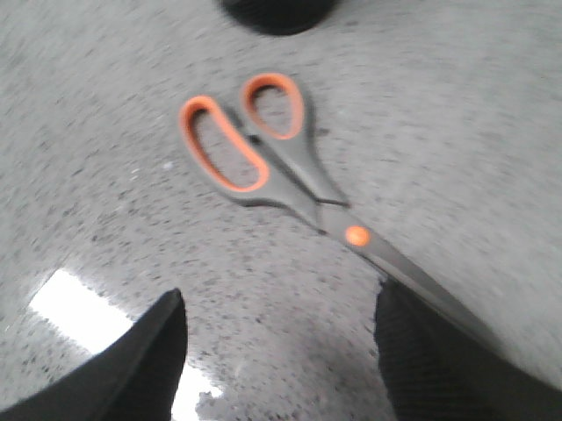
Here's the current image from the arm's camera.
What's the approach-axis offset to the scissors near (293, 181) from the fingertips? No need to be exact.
The scissors near (293, 181): 12cm.

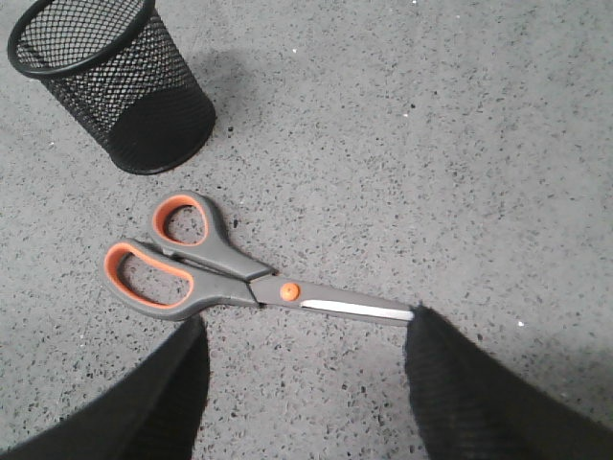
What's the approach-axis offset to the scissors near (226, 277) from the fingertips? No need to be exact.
The scissors near (226, 277): 13cm.

